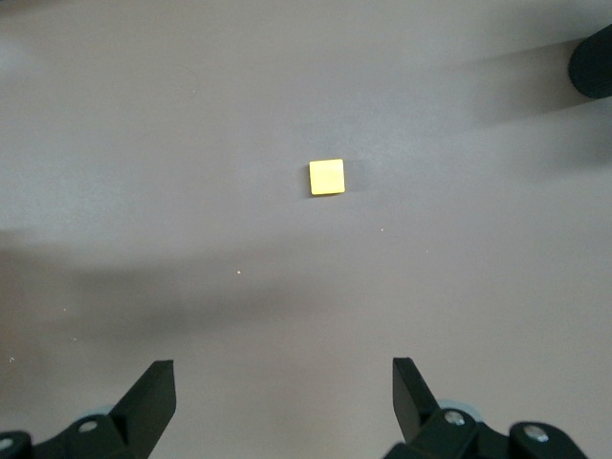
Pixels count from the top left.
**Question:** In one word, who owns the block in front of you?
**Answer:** Unknown

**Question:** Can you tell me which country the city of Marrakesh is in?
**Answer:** It's in Morocco.

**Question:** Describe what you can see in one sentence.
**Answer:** A small yellow block sits on a plain grey surface, with two black gripper fingers at the bottom edge and part of a dark rounded object at the upper right.

**Question:** Estimate the distance between the camera and point x=468, y=166. Measure in centimeters.
**Answer:** 58.4 cm

**Question:** From point x=555, y=441, how far is point x=468, y=166 in centimeters?
**Answer:** 55.0 cm

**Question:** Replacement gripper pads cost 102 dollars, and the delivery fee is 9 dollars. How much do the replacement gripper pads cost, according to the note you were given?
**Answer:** The replacement gripper pads cost 102 dollars.

**Question:** How far is point x=523, y=164 from where the picture was taken in centimeters?
**Answer:** 58.1 cm

**Question:** I'd like to know the distance between the yellow block @ x=327, y=177 and point x=523, y=164. Measure in centimeters.
**Answer:** 31.4 cm

